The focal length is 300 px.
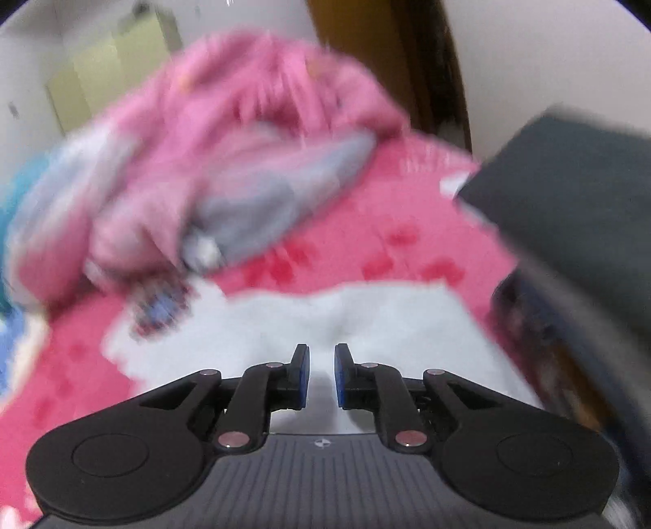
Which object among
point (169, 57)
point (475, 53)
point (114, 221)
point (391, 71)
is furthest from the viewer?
point (391, 71)

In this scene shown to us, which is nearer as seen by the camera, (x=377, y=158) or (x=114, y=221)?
(x=114, y=221)

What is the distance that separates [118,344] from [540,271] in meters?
0.484

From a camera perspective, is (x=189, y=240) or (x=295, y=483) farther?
(x=189, y=240)

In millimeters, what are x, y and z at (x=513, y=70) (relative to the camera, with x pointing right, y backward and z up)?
(814, -867, 888)

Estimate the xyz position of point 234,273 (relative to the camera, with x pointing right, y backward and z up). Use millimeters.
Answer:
(-124, -412, 6)

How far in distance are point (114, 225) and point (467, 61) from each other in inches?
66.61

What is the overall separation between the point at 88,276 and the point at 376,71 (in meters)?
2.023

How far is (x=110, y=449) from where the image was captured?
0.138 feet

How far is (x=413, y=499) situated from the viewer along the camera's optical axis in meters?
0.039

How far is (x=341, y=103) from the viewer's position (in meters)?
0.662

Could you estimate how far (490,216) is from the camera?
5.63 inches

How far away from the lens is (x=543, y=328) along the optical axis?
0.129m

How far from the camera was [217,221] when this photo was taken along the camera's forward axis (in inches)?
16.82

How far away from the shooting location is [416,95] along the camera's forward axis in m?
1.907

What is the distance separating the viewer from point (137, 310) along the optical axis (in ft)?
1.357

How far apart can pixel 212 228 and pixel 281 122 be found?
0.388m
